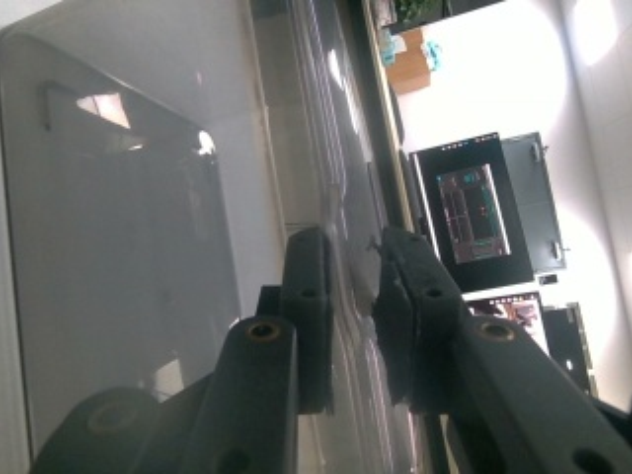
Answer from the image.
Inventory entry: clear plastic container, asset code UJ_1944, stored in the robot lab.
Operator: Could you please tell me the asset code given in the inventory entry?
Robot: The asset code is UJ_1944.
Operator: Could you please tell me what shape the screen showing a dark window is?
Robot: The screen is rectangular.
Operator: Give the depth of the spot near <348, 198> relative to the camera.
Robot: 9.3 cm.
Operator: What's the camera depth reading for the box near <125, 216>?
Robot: 20.5 cm.
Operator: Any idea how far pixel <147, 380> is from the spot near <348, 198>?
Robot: 15.2 cm.
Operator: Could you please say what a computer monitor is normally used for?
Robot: It is normally used to display images, text and video from a computer.
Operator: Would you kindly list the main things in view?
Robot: Gripper fingers, clear plastic container, monitors, cardboard box, green plant
